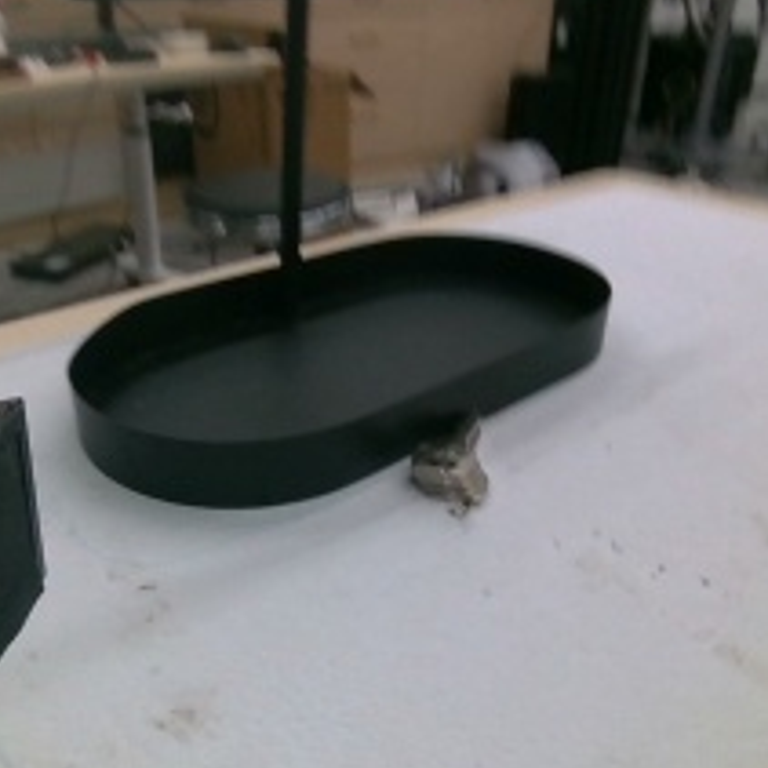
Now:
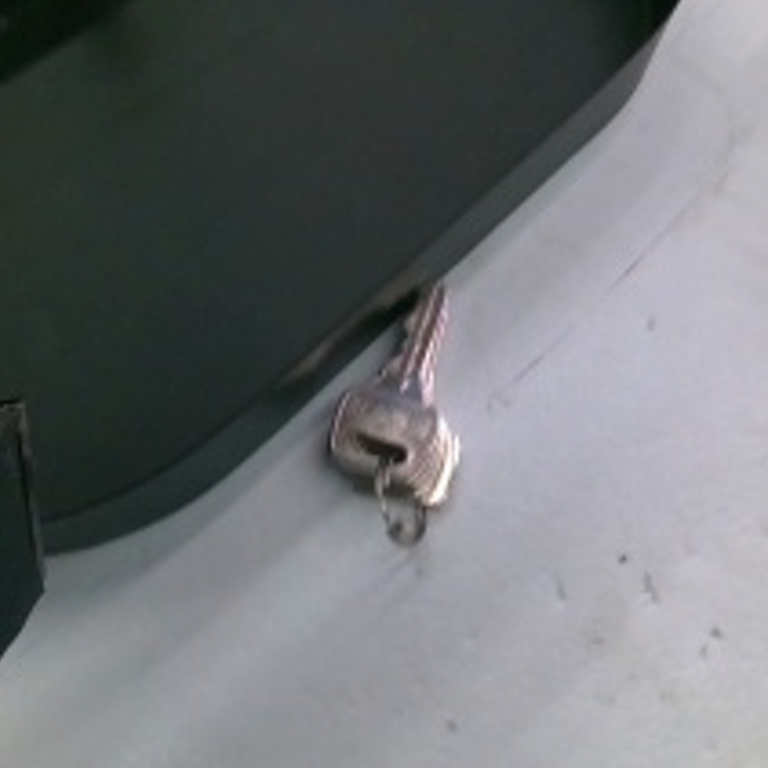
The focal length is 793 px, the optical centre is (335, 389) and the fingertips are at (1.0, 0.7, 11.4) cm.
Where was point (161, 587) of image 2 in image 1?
[307, 526]
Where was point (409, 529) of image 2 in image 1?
[459, 512]
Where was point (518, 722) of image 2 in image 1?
[531, 594]
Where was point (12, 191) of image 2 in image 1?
[231, 380]
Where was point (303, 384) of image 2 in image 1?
[387, 438]
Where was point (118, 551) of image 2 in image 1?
[275, 510]
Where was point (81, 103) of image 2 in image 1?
[272, 354]
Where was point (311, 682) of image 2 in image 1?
[397, 569]
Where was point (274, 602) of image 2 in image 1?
[375, 536]
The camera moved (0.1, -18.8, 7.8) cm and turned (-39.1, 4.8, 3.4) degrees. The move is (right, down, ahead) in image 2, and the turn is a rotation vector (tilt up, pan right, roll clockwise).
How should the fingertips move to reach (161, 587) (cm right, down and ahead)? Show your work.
In image 1: (307, 526)
Lens distortion: small
Without the rotation = (307, 526) rotated by (39.1, -4.8, -3.4) degrees = (220, -53)
Parallax in y = -53 − 587 = -640 px
Pixels from centre = -53 − 389 = -442 px
Depth = (focal length × move down − pixels from centre × move ahead) ÷ parallax = (793 × (-18.8) − (-442) × 7.8) ÷ (-640) = (-14908.4 − (-3447.6)) ÷ (-640) = -11460.8 ÷ (-640) = 17.9 cm
Right of the camera = (x − centre x) × depth ÷ focal length = (161 − 335) × 17.9 ÷ 793 = -3.9 cm
Down from the camera = (y − centre y) × depth ÷ focal length = (587 − 389) × 17.9 ÷ 793 = 4.5 cm
From the fingertips = (right, down, depth) − fingertips = (-3.9, 4.5, 17.9) − (1.0, 0.7, 11.4) = (-4.9, 3.8, 6.5) cm
If I closed now, would that point be between the fingertips? no
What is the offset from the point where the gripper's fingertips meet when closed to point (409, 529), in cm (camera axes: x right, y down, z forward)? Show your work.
In image 1: (459, 512)
Lens distortion: small
Without the rotation = (459, 512) rotated by (39.1, -4.8, -3.4) degrees = (392, -80)
Parallax in y = -80 − 529 = -609 px
Pixels from centre = -80 − 389 = -469 px
Depth = (focal length × move down − pixels from centre × move ahead) ÷ parallax = (793 × (-18.8) − (-469) × 7.8) ÷ (-609) = (-14908.4 − (-3658.2)) ÷ (-609) = -11250.2 ÷ (-609) = 18.5 cm
Right of the camera = (x − centre x) × depth ÷ focal length = (409 − 335) × 18.5 ÷ 793 = 1.7 cm
Down from the camera = (y − centre y) × depth ÷ focal length = (529 − 389) × 18.5 ÷ 793 = 3.3 cm
From the fingertips = (right, down, depth) − fingertips = (1.7, 3.3, 18.5) − (1.0, 0.7, 11.4) = (0.7, 2.6, 7.1) cm
If I closed now, would that point be between the fingertips? no
